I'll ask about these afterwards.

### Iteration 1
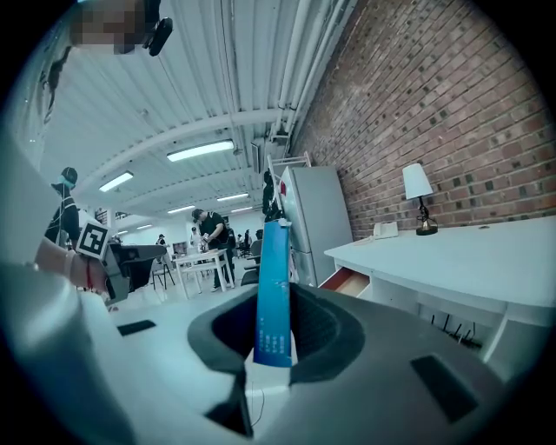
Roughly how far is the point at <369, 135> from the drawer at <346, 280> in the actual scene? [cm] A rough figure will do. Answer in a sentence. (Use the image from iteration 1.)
It's about 111 cm.
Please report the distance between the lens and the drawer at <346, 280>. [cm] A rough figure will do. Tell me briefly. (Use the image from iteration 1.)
Around 75 cm.

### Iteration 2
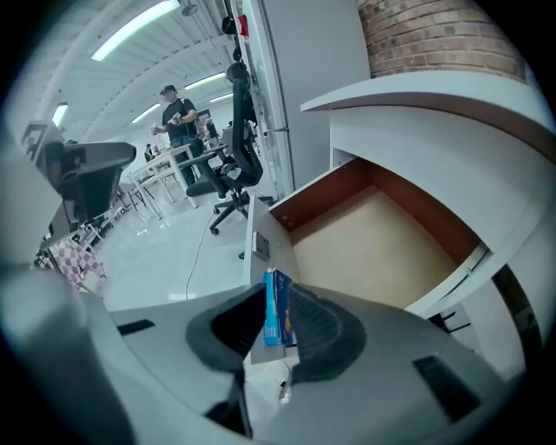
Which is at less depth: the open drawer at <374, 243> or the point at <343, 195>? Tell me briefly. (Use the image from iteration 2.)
The open drawer at <374, 243>, by the look of it.
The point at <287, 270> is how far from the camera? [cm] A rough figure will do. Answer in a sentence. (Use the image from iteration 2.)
That's 23 cm.
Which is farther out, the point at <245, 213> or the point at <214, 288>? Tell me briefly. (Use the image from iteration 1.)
Probably the point at <245, 213>.
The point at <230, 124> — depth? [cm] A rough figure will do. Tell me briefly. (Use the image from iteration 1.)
Close to 172 cm.
